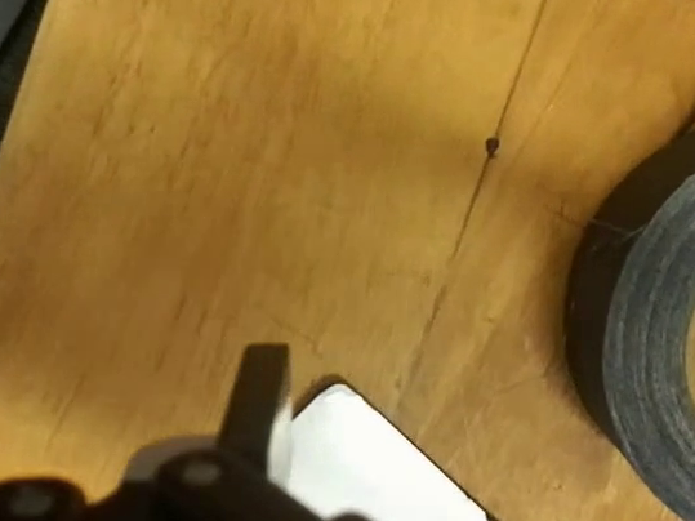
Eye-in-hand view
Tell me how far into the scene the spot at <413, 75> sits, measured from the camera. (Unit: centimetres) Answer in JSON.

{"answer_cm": 30.4}

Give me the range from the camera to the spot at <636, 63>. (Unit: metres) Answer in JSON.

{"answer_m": 0.310}

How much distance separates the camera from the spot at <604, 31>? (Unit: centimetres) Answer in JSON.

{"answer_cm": 30.8}

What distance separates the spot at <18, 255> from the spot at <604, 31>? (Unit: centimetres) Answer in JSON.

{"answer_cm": 20.1}

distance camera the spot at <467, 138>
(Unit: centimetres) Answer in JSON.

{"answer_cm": 30.8}

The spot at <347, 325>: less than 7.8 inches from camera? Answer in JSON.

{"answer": false}

